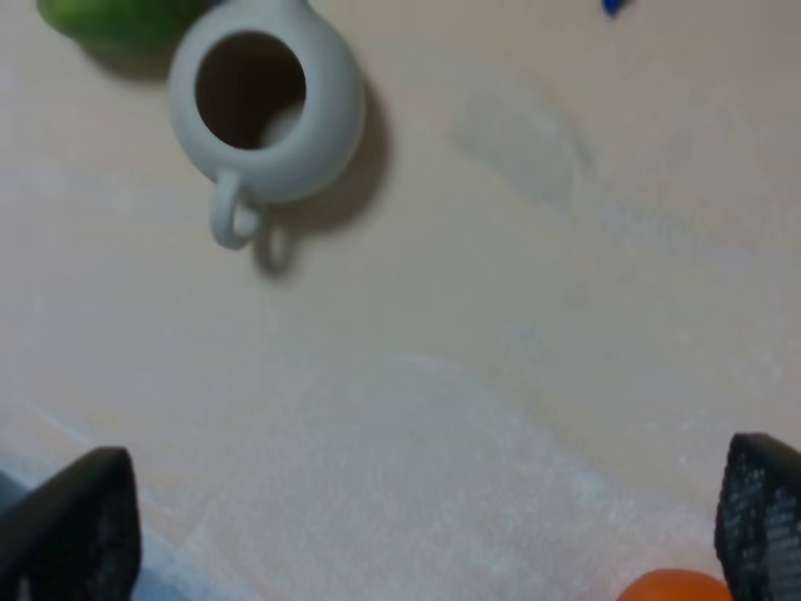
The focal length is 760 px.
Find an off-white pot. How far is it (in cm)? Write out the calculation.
Position in the image: (232, 71)
Edge pixels: (182, 144), (360, 78)
Apparent span = √((360 - 182)² + (144 - 78)²) = 190 px
True span ≈ 8.3 cm
Depth = focal length · true span / apparent span = 760 · 8.3 / 190 = 33.2 cm
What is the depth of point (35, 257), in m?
0.396
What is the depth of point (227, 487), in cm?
39.7
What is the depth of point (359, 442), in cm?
38.8
